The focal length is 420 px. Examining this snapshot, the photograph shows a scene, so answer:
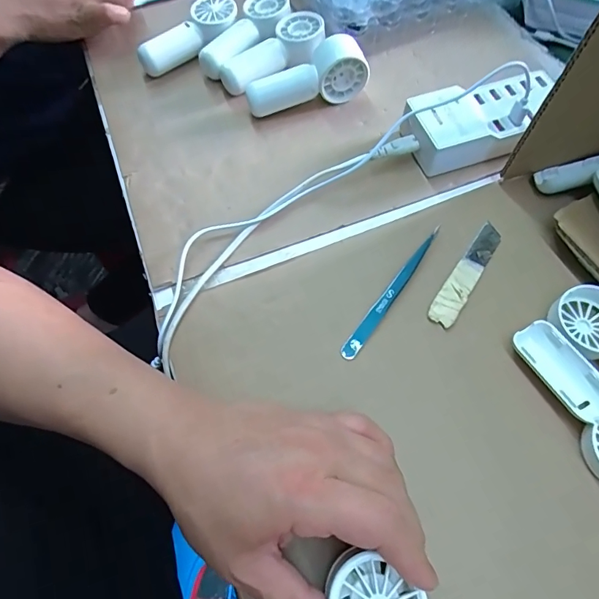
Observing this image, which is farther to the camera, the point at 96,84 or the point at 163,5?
the point at 163,5

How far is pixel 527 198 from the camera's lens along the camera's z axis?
1.141 ft

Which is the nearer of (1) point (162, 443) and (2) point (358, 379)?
(1) point (162, 443)

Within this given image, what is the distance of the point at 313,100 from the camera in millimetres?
400

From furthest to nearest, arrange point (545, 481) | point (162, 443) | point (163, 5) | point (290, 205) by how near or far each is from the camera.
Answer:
point (163, 5), point (290, 205), point (545, 481), point (162, 443)

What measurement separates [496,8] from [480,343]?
1.287ft

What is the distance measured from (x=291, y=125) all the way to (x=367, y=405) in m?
0.264

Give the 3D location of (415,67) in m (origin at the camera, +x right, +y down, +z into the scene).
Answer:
(0.118, -0.235, 0.427)

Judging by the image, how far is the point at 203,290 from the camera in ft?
1.031

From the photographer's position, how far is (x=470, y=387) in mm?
282

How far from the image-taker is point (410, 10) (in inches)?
16.59

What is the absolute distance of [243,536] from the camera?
0.197 metres

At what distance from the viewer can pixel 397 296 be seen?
30.6 cm

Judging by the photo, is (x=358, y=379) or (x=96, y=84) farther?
(x=96, y=84)

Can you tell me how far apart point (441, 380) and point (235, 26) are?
38.1cm

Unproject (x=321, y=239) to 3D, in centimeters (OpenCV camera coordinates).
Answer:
(1.7, -4.8, 33.7)

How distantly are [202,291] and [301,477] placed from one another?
0.162 m

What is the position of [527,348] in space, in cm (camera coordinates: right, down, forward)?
(14.9, 3.2, 27.6)

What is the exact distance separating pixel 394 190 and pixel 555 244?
0.132 metres

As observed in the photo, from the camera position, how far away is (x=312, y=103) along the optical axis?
0.400 m

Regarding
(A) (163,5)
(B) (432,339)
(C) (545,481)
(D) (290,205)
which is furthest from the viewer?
(A) (163,5)

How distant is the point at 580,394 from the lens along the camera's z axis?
0.267 meters

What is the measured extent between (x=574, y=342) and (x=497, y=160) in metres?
0.172
